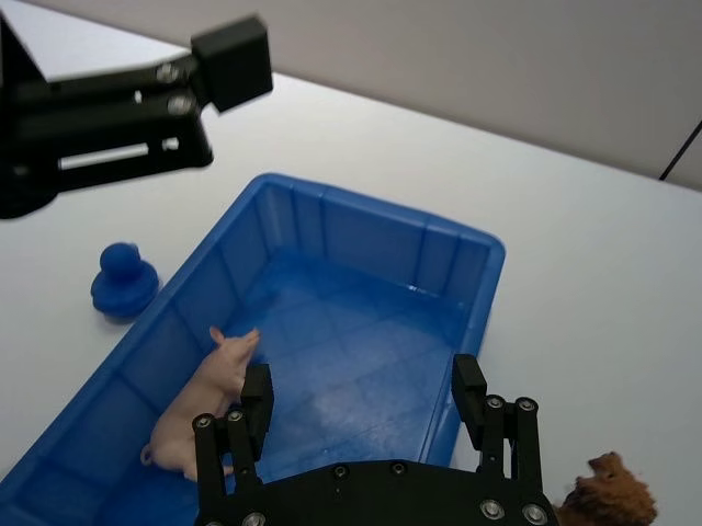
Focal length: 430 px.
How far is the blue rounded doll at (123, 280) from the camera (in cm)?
30.0
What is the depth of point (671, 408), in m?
0.279
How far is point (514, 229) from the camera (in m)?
0.376
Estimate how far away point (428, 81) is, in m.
0.470
